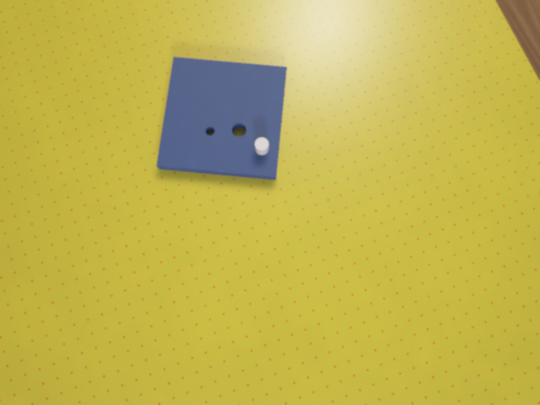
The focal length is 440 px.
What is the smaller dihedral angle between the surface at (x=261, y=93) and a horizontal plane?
0°

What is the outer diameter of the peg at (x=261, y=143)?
1.1 cm

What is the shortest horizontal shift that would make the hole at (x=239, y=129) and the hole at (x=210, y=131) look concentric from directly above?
2.4 cm

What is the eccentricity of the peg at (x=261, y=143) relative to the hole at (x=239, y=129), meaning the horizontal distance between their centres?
2.5 cm

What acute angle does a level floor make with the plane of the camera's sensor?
12°

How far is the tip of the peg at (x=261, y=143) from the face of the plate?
1.2 cm

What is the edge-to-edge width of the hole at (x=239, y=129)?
1.2 cm

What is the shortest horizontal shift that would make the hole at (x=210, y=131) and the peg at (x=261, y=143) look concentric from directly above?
4.5 cm

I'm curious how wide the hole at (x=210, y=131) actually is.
0.8 cm

